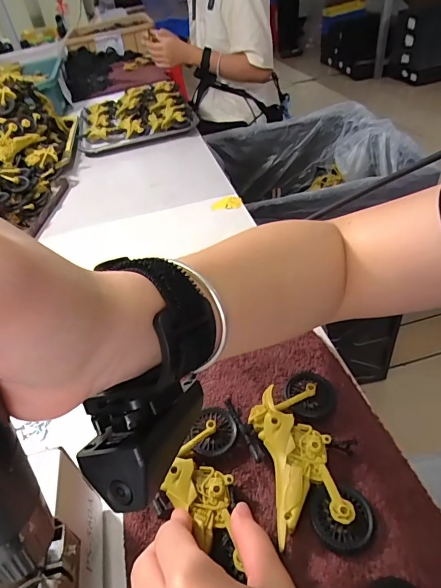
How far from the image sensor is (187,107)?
821mm

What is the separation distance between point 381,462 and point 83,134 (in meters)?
0.820

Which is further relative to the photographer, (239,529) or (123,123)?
(123,123)

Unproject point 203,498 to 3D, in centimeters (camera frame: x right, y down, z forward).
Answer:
(-1.1, 13.1, 25.1)

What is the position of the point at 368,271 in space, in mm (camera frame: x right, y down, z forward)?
(97, -14, 265)

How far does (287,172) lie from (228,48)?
0.394 metres

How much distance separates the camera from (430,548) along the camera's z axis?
0.768 ft

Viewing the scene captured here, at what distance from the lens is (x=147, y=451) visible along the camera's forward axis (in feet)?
0.519

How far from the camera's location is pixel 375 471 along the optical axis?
10.64 inches

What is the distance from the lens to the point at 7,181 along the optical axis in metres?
0.597

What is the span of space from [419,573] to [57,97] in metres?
1.142

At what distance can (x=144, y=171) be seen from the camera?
2.336 feet

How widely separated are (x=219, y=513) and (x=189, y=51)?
1.186m

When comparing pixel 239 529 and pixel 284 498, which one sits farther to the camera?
pixel 284 498

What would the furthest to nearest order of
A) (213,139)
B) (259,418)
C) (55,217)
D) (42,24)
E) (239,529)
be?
(42,24)
(213,139)
(55,217)
(259,418)
(239,529)

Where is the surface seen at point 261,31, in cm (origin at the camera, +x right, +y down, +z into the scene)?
(10.4, -67.5, 103.1)

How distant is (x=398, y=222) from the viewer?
10.34 inches

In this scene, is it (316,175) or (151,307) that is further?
(316,175)

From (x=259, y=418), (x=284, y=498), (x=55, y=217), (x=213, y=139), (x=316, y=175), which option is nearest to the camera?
(x=284, y=498)

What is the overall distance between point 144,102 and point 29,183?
0.411 metres

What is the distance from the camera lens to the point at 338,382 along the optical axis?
0.319m

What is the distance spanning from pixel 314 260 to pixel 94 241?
429 millimetres

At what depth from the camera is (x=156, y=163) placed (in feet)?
2.391
